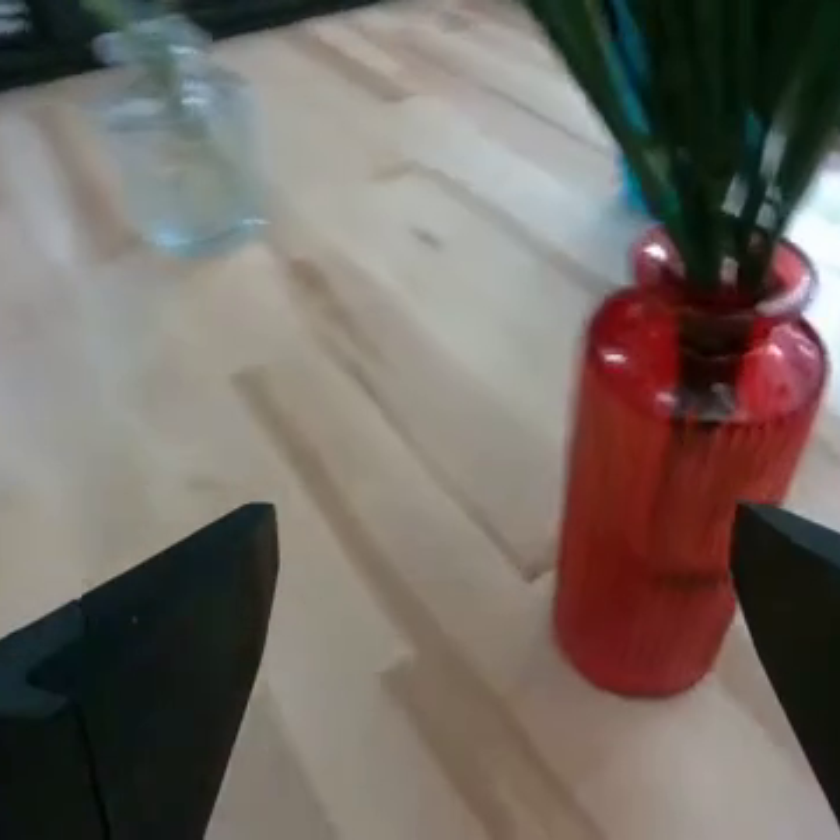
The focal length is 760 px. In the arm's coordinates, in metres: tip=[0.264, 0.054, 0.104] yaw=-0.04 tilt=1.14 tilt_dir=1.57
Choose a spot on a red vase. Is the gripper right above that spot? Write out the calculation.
Red vase: at (682, 493)
Spot straight below the gripper: (526, 822)
Error right in the picture ≈ 0.036 m
Error up in the picture ≈ 0.039 m
Picture right, in the arm's axes = (cos(yaw), sin(yaw)) = (cos(-0.04), sin(-0.04)) = (0.999, -0.040)
Picture up, in the arm's axes = (-sin(yaw), cos(yaw)) = (0.040, 0.999)
Move = error right * picture right + error up * picture up = 0.036 * (0.999, -0.040) + 0.039 * (0.040, 0.999) = (0.038, 0.038) m
New position = tip + move = (0.264, 0.054) + (0.038, 0.038) = (0.302, 0.092) m
Length of the move = sqrt(0.038^2 + 0.038^2) = 0.054 m
Lined up (within 0.02 m)? 0.054 >= 0.02, so no
